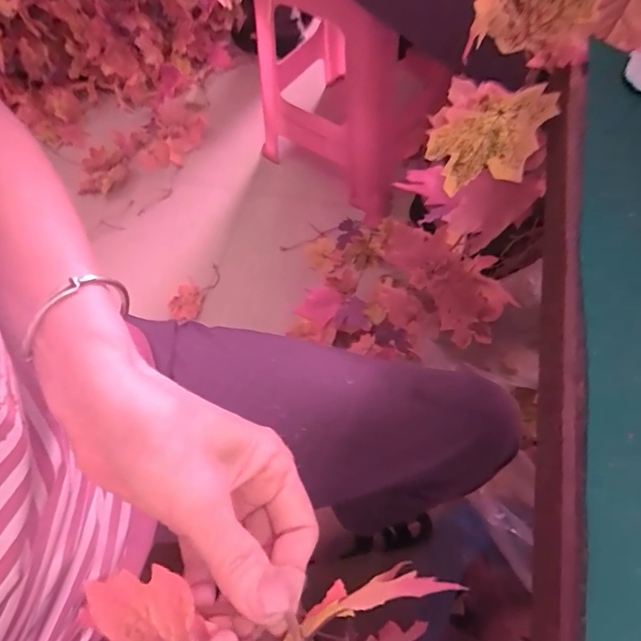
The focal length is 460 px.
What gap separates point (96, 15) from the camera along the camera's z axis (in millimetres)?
1189

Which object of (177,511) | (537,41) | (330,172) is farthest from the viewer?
(330,172)

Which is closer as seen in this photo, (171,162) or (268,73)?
(268,73)

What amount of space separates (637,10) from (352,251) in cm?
80.3

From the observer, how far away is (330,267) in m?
1.058

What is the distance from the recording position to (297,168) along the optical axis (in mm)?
1193

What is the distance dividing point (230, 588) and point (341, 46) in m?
1.303

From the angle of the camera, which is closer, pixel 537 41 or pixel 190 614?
pixel 190 614

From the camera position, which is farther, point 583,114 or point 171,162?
point 171,162

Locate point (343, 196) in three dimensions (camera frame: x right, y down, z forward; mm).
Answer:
(60, -323, 1190)

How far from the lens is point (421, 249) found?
0.540m

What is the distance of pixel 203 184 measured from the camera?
1.184 metres

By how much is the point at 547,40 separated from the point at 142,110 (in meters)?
1.255

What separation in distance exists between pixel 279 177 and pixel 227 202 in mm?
153

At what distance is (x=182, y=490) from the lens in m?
0.195

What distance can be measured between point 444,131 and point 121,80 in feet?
4.104

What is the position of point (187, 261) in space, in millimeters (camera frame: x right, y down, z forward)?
(-321, -143, 1099)

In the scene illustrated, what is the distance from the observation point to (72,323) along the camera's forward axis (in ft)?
0.718

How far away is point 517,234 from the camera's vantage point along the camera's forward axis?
0.546m

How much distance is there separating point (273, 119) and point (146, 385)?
1.049 m

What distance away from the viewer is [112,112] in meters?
1.345

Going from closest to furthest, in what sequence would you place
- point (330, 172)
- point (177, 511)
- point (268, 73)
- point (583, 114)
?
1. point (177, 511)
2. point (583, 114)
3. point (268, 73)
4. point (330, 172)

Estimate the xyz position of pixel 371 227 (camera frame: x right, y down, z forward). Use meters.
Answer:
(0.127, -0.230, 1.126)
